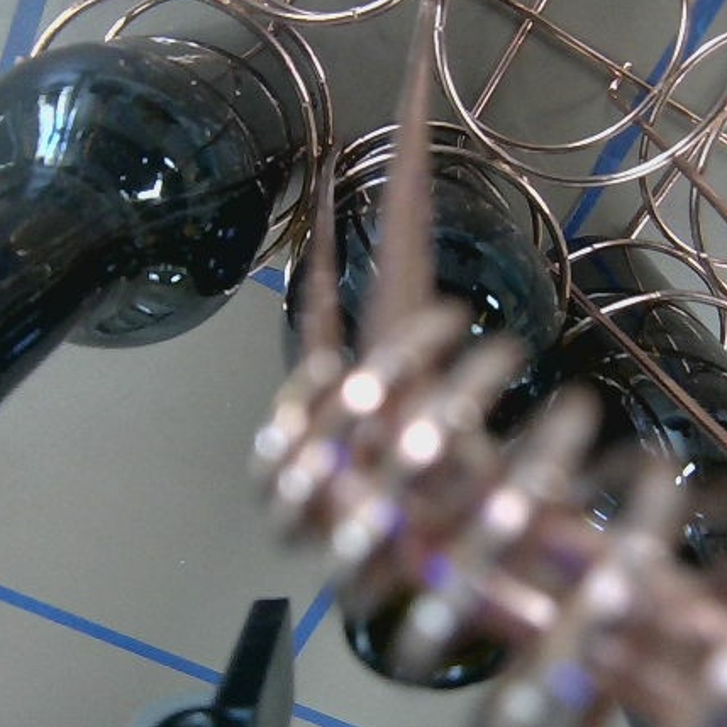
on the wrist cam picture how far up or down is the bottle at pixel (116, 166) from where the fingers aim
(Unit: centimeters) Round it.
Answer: Up by 10 centimeters
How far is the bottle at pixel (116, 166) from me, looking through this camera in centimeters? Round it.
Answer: Approximately 16 centimeters
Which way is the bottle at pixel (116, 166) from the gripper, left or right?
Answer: Left
